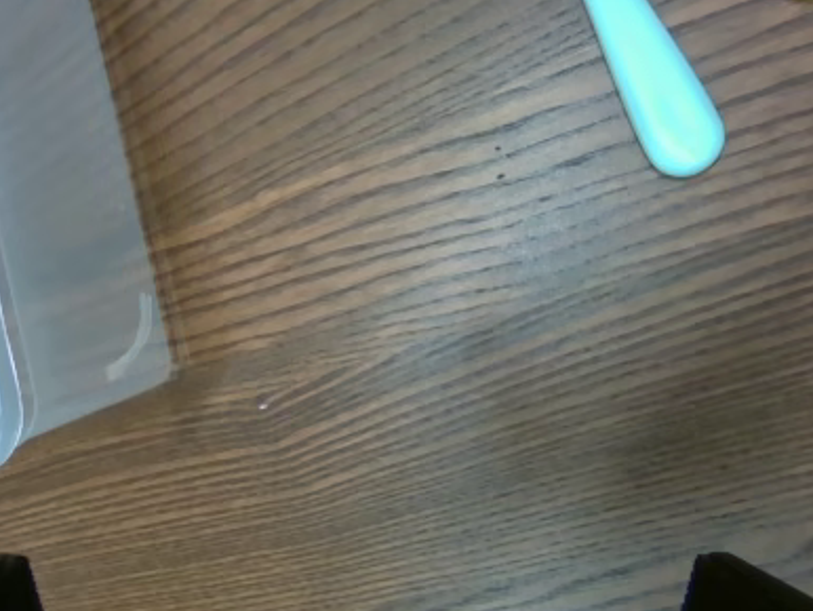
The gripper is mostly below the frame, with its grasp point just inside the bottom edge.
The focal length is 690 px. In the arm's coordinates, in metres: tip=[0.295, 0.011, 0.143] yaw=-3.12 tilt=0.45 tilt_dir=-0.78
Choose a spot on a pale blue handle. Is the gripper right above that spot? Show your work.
Pale blue handle: pixel (675, 114)
Spot straight below the gripper: (492, 387)
Gap right in the picture ≈ 0.053 m
Gap up in the picture ≈ 0.088 m
Picture right, in the arm's axes = (cos(yaw), sin(yaw)) = (cos(-3.12), sin(-3.12)) = (-1.000, -0.022)
Picture up, in the arm's axes = (-sin(yaw), cos(yaw)) = (0.022, -1.000)
Move = gap right × picture right + gap up × picture up = 0.053 × (-1.000, -0.022) + 0.088 × (0.022, -1.000) = (-0.051, -0.089) m
Goal = tip + move = (0.295, 0.011) + (-0.051, -0.089) = (0.244, -0.078) m
Length of the move = √((-0.051)² + (-0.089)²) = 0.103 m
Lined up (within 0.02 m)? 0.103 ≥ 0.02, so no
